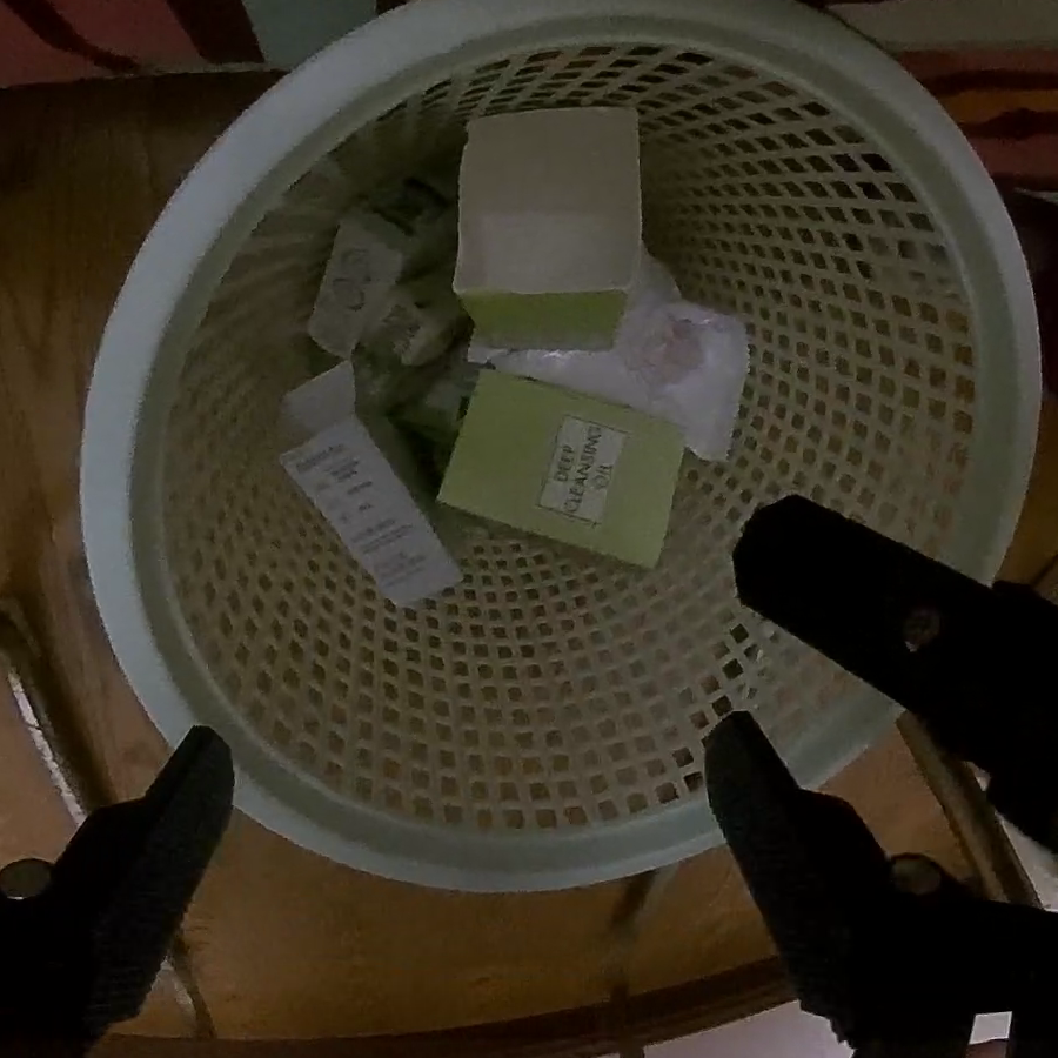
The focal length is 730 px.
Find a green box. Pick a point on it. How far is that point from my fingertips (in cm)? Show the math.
Where the fingertips would meet: at (465, 744), depth ≈ 13.1 cm
Green box: at (582, 471), depth ≈ 26.4 cm
Forward = object depth − fingertip depth = 26.4 − 13.1 = 13.3 cm
Right of the fingertips ≈ 4.3 cm
Down from the fingertips ≈ -6.6 cm
Total distance = √(forward² + right² + down²) = √(13.3² + 4.3² + (-6.6)²) = 15.5 cm
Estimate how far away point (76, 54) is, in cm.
13.0
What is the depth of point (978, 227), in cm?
12.7
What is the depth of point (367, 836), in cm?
19.7
